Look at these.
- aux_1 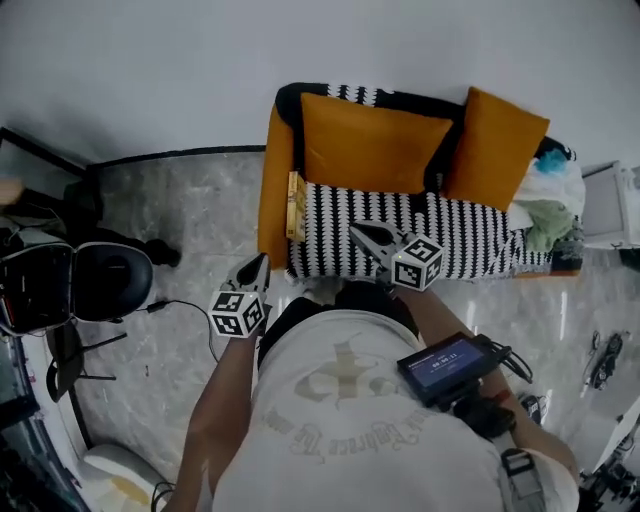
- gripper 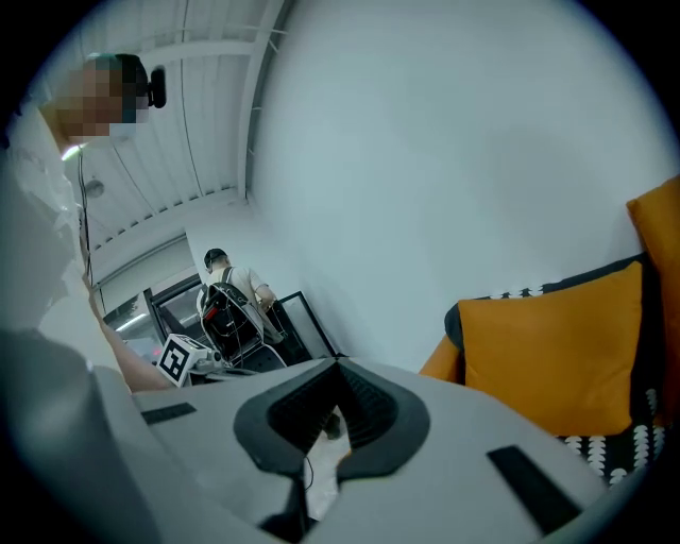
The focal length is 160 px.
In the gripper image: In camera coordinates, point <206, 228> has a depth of 73.0 inches.
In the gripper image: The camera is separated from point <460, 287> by 22.2 inches.
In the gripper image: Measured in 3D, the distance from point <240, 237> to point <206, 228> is 20.9 inches.
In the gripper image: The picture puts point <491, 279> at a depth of 17.4 inches.
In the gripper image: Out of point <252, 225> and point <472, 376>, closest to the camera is point <472, 376>.
